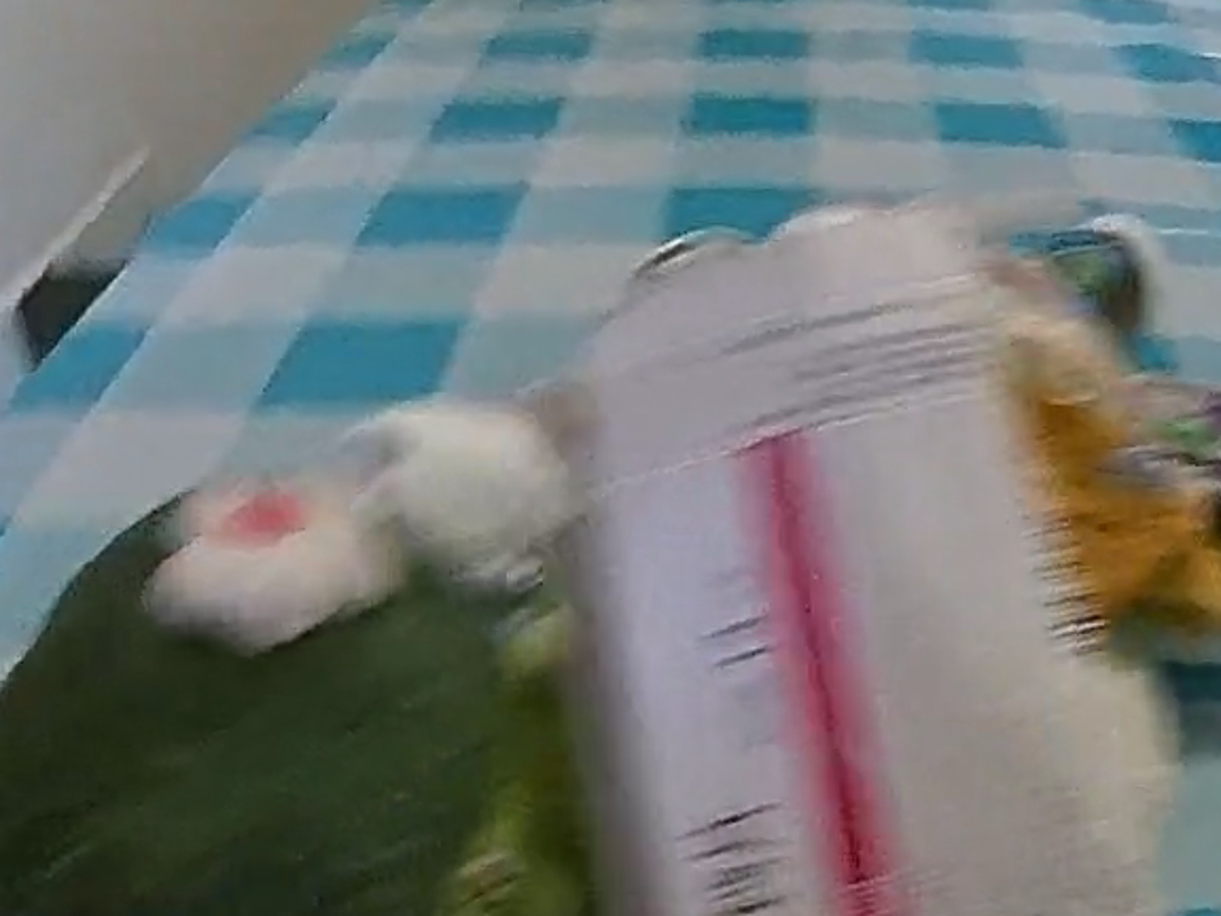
1. Would the white carton seen at 876,855 overhang the gripper more than the white flower seen at 276,558 does?
yes
2. Which side of the image, right or left, is nearer to the white carton seen at 876,855?
right
3. If the arm's fingers were set just wide enough for the white carton seen at 876,855, would they be too wide for the white flower seen at 276,558?
yes
